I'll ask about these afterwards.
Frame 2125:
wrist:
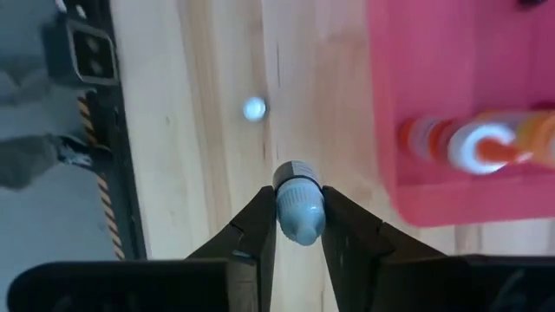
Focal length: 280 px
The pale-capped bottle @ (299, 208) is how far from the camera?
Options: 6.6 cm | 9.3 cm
9.3 cm
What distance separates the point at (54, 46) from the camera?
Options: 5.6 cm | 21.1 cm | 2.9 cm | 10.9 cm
21.1 cm
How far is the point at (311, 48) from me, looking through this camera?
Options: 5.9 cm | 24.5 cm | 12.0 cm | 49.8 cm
24.5 cm
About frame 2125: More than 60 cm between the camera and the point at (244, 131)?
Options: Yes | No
No
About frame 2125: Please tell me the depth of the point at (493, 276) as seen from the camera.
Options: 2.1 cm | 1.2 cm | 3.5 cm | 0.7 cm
3.5 cm
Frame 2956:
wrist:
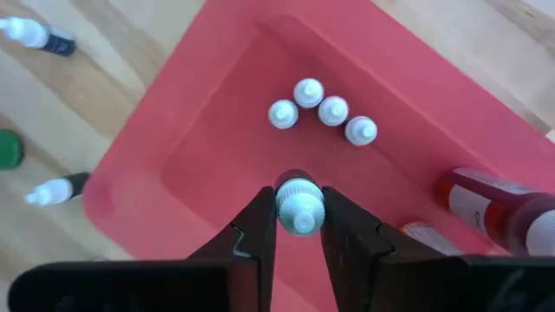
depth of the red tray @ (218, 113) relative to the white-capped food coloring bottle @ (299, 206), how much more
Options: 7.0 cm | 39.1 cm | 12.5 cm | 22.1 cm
12.5 cm
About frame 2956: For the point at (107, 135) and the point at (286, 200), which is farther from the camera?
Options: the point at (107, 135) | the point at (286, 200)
the point at (107, 135)
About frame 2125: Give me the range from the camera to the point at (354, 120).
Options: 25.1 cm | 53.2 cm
25.1 cm
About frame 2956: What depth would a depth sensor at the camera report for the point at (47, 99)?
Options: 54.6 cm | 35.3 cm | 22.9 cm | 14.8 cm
22.9 cm
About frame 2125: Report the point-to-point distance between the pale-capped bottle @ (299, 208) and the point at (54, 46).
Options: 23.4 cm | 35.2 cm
23.4 cm
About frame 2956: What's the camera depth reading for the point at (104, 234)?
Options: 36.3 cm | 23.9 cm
23.9 cm
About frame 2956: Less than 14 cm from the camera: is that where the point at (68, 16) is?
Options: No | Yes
No
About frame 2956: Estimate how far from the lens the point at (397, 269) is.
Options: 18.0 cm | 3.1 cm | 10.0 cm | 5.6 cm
5.6 cm
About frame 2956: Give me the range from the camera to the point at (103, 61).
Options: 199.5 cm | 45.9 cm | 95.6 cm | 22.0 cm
22.0 cm
